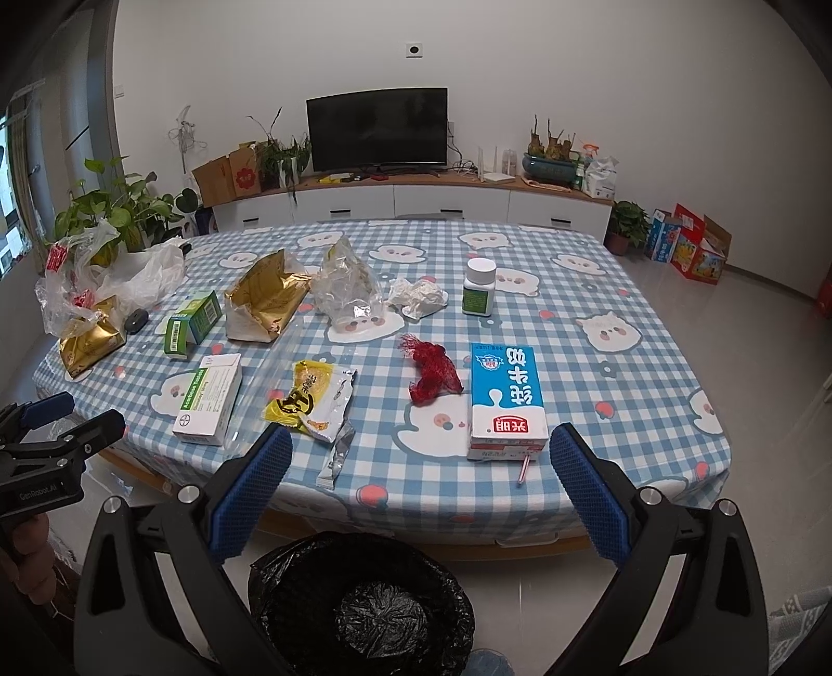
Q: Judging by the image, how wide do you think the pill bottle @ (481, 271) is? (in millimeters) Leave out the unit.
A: 41
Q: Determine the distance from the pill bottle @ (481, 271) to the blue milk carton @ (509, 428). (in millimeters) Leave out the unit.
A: 207
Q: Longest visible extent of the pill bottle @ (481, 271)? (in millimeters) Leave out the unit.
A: 75
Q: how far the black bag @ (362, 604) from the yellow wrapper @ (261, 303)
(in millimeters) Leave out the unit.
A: 599
